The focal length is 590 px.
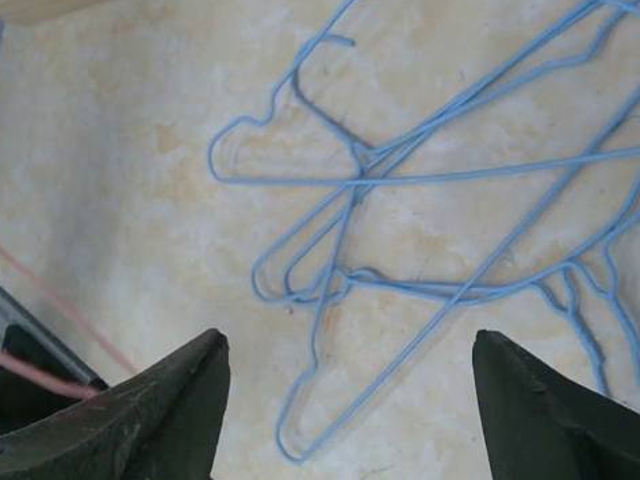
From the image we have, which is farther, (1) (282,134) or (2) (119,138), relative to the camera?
(2) (119,138)

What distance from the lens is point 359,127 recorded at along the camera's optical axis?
1.336 feet

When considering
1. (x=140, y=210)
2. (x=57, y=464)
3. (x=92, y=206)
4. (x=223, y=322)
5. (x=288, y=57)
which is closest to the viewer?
(x=57, y=464)

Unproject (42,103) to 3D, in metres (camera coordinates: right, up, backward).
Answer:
(-0.295, 0.146, -0.655)

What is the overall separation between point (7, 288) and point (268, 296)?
39.8cm

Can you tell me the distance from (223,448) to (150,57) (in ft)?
1.144

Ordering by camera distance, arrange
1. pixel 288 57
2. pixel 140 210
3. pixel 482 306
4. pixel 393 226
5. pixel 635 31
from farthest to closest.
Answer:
pixel 140 210 > pixel 288 57 > pixel 393 226 > pixel 482 306 > pixel 635 31

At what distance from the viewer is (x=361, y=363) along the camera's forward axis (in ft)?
1.311

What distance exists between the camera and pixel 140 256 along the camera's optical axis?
550 millimetres

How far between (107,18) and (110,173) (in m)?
0.151

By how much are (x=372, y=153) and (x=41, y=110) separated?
0.432 m

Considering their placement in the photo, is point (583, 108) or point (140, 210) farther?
point (140, 210)

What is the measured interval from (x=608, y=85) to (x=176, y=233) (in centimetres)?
35.9

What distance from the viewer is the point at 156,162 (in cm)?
53.8

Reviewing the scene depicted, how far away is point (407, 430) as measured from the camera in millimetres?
377

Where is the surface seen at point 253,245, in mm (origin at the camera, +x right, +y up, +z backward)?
(-51, -5, -463)

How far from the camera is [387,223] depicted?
0.391 m

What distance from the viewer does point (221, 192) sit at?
19.17 inches

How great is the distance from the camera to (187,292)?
0.508m

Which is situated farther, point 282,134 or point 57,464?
point 282,134

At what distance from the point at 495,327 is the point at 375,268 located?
0.092 metres

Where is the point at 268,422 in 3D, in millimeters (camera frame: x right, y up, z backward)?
(-39, -140, -450)

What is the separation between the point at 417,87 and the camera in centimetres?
38.0
